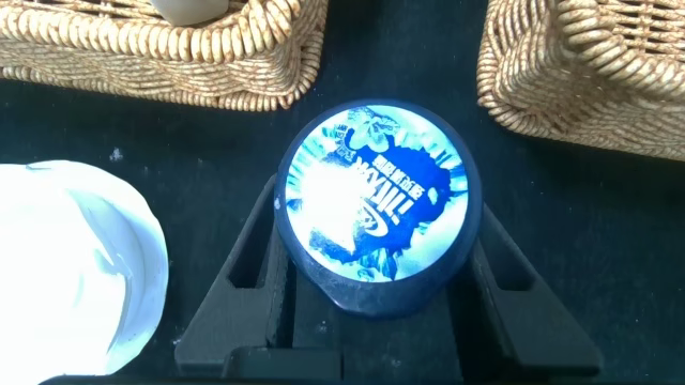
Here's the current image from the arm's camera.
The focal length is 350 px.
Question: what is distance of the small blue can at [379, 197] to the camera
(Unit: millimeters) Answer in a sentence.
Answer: From where the picture was taken, the small blue can at [379, 197] is about 87 millimeters away.

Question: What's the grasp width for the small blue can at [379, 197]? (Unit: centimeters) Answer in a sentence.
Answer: Width-wise, the small blue can at [379, 197] comes in at 5.4 centimeters.

